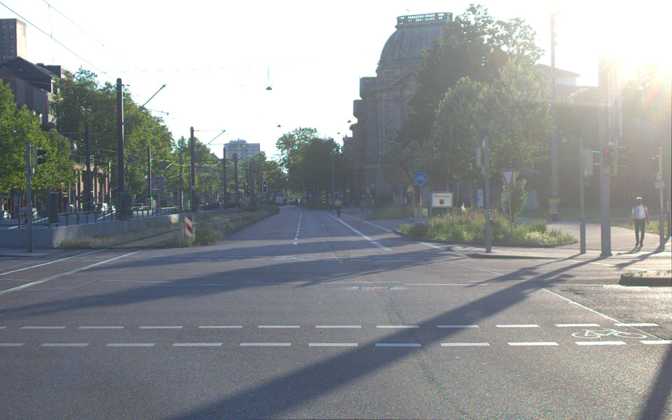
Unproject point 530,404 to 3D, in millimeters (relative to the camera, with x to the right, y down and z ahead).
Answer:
(1492, 1492, 9092)

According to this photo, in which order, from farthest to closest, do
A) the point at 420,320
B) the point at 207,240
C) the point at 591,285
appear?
1. the point at 207,240
2. the point at 591,285
3. the point at 420,320

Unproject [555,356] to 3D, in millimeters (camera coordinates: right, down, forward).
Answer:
(2209, 1490, 11937)

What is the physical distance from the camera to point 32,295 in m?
19.6

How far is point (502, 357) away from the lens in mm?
11711

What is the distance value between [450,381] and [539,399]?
118 centimetres

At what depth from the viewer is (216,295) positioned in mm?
19258

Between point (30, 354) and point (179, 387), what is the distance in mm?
2767

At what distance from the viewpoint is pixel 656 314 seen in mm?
15851

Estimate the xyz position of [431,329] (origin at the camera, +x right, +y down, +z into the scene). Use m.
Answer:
(1.16, 1.46, 14.27)

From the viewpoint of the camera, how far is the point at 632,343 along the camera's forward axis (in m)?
12.7

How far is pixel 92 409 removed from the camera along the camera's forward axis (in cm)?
884

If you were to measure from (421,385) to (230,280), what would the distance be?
13.3 m

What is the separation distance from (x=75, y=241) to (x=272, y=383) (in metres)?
30.8

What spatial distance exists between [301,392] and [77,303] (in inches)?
353

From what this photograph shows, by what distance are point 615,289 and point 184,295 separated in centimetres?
714

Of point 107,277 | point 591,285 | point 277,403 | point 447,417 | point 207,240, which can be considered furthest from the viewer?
point 207,240

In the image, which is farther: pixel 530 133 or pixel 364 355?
pixel 530 133

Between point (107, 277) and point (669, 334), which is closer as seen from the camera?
point (669, 334)

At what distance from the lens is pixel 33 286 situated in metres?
21.9

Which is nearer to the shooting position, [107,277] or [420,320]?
[420,320]

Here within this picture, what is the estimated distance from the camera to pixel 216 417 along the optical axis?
27.6ft

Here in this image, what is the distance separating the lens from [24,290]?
2089 centimetres
